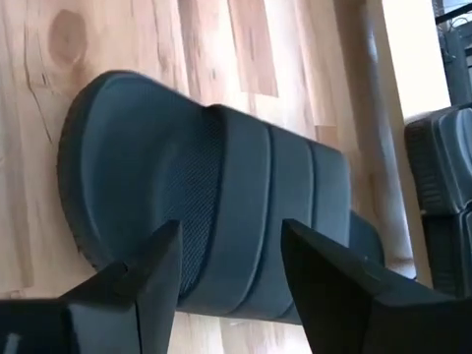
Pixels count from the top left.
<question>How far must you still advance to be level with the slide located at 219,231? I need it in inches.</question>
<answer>0.5 in</answer>
